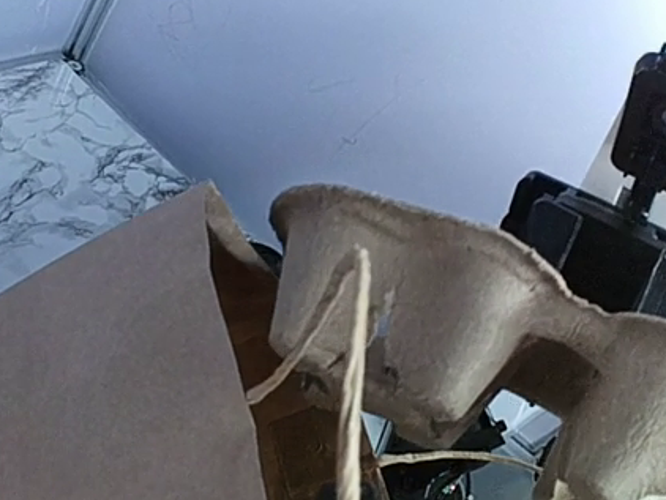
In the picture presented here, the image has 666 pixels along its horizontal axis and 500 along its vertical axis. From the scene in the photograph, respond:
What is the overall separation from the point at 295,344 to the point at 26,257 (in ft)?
1.451

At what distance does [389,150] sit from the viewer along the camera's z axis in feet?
2.249

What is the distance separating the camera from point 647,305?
170mm

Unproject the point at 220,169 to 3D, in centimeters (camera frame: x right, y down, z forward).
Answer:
(-17.0, -12.0, 78.3)

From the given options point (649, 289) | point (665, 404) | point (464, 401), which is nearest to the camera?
point (665, 404)

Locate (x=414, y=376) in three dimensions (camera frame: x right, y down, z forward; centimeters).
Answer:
(2.2, 3.4, 14.2)

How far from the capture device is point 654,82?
5.86 inches

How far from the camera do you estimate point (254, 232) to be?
80.0 cm

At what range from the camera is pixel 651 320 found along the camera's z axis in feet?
0.400

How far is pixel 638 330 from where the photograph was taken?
12.4cm

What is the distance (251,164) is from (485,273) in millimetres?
656

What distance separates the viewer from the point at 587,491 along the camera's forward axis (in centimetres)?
12.2

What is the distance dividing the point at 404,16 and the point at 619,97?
0.281 m

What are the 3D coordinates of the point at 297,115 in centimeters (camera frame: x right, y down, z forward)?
(-4.9, -18.2, 70.8)

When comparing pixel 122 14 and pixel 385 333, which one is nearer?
pixel 385 333

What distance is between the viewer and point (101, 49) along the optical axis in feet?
2.523

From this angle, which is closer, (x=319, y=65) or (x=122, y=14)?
(x=319, y=65)

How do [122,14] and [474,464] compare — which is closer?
[474,464]

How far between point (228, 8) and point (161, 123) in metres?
0.214

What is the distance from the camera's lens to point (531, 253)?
134 millimetres

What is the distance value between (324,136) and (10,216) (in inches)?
16.19

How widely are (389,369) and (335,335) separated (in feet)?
0.061

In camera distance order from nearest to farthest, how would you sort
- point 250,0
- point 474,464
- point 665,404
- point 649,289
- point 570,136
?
point 665,404 → point 649,289 → point 474,464 → point 570,136 → point 250,0
